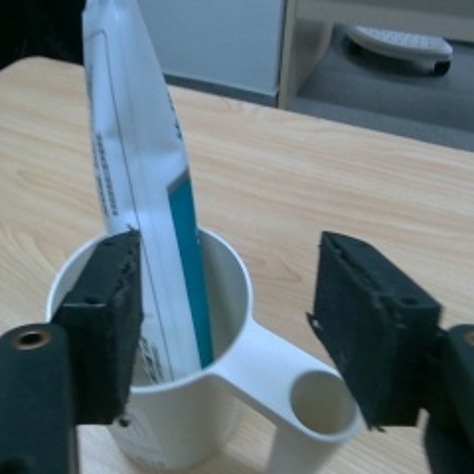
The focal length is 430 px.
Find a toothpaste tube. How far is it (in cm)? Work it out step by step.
Position in the image: (145, 190)
Opposite edges: (99, 195), (190, 180)
Size in the image = √((190 - 99)² + (195 - 180)²) = 92 px
True size ≈ 3.4 cm
Distance from the camera = focal length · true size / size in the image = 430 · 3.4 / 92 = 15.9 cm
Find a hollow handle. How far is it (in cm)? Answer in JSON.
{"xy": [285, 384], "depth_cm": 12.9}
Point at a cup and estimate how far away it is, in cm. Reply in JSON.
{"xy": [176, 425], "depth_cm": 15.6}
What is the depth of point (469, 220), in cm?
30.4
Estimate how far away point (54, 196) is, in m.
0.343
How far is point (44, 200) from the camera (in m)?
0.341
